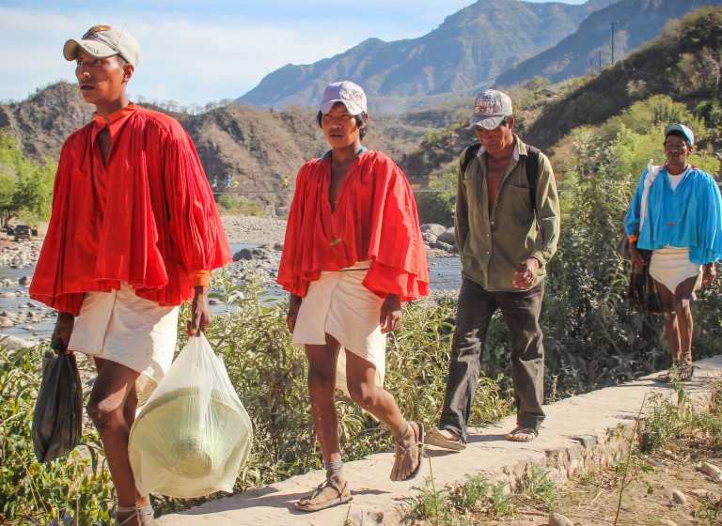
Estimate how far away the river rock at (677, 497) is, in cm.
310.7
